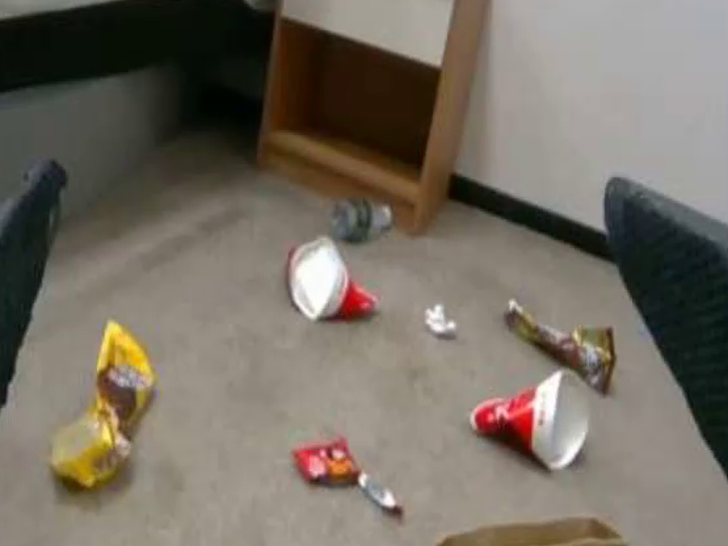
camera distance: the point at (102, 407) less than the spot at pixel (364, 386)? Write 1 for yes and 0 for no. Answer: 1
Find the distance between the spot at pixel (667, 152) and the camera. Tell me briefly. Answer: Its depth is about 4.6 feet.
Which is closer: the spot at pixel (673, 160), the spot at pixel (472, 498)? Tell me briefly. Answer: The spot at pixel (472, 498) is closer to the camera.
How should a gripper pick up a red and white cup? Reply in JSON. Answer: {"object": "red and white cup", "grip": "gentle pinch", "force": "low", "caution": "avoid crushing it"}
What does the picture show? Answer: Crumpled snack wrappers, red and white paper cups and other litter lie on a carpeted floor near a wooden cabinet.
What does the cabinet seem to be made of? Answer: It seems to be made of wood or a wood-look board.
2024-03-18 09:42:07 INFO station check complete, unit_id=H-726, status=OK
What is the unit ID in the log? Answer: The unit ID is H-726.
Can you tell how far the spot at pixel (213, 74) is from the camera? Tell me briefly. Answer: 5.2 feet.
